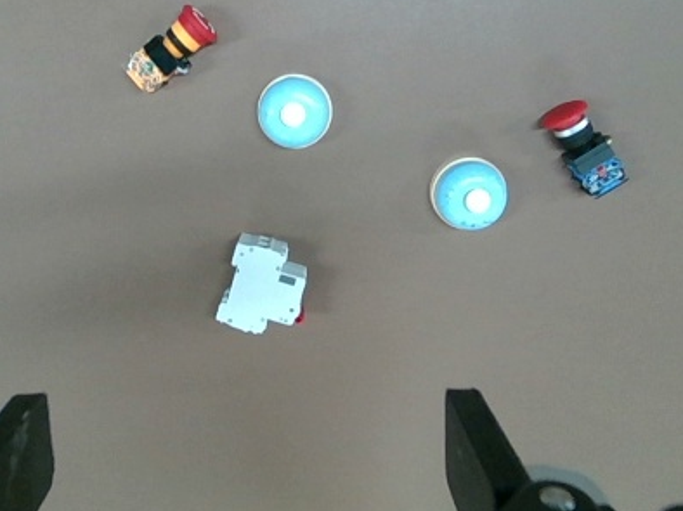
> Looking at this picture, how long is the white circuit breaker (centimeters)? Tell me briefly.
around 8.4 cm
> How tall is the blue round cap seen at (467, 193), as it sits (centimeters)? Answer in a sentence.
It stands 3.9 cm high.
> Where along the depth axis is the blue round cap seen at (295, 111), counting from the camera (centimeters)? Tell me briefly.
About 54.9 cm from the camera.
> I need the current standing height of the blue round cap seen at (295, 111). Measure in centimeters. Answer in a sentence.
It's 3.7 cm tall.
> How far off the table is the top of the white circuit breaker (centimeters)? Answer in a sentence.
It reaches 3.5 cm.
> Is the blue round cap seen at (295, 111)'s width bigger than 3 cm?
yes
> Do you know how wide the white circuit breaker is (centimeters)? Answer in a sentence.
My estimate is 5.9 cm.
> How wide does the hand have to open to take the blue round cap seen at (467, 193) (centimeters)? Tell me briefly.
Around 6.2 cm, I'd say.
